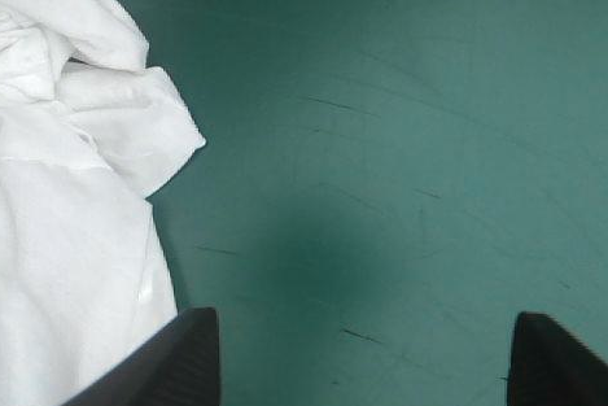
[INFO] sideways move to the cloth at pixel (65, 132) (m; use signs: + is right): -0.130
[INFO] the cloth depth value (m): 0.281
